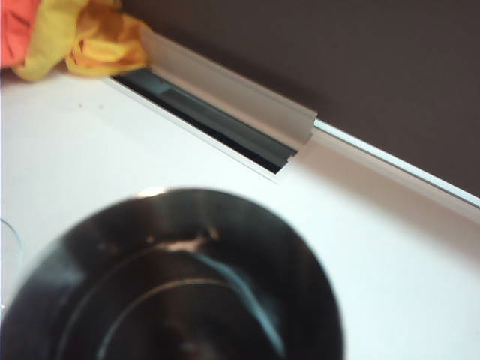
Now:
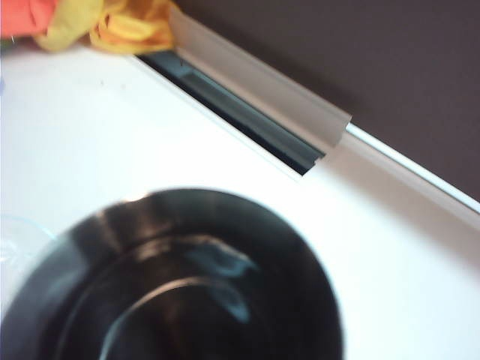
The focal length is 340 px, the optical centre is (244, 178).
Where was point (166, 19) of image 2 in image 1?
[138, 38]
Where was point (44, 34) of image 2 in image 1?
[22, 65]
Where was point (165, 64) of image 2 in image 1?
[141, 83]
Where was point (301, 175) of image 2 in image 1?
[275, 173]
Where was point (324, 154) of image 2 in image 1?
[296, 152]
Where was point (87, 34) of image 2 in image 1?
[63, 60]
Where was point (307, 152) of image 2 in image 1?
[279, 151]
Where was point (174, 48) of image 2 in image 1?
[148, 66]
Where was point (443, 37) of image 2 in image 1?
[389, 30]
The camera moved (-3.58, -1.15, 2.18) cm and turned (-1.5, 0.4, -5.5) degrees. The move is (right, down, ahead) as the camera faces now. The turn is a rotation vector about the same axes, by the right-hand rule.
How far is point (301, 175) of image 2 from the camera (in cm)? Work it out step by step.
Same point in image 1: (275, 173)
Lens distortion: small
With the camera's turn undone = (275, 173) rotated by (1.5, -0.4, 5.5) degrees = (273, 167)
Disparity in x = 273 - 301 = -28 px
Pixels from centre = 273 - 244 = 29 px
Depth = (focal length * move right - pixels from centre * move ahead) / disparity = (340 * (-3.58) - 29 * 2.18) / (-28) = (-1217.2 - 63.22) / (-28) = -1280.42 / (-28) = 45.7 cm
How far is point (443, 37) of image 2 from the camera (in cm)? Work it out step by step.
Same point in image 1: (389, 30)
Lens distortion: small
With the camera's turn undone = (389, 30) rotated by (1.5, -0.4, 5.5) degrees = (402, 34)
Disparity in x = 402 - 443 = -41 px
Pixels from centre = 402 - 244 = 158 px
Depth = (focal length * move right - pixels from centre * move ahead) / disparity = (340 * (-3.58) - 158 * 2.18) / (-41) = (-1217.2 - 344.44) / (-41) = -1561.64 / (-41) = 38.1 cm
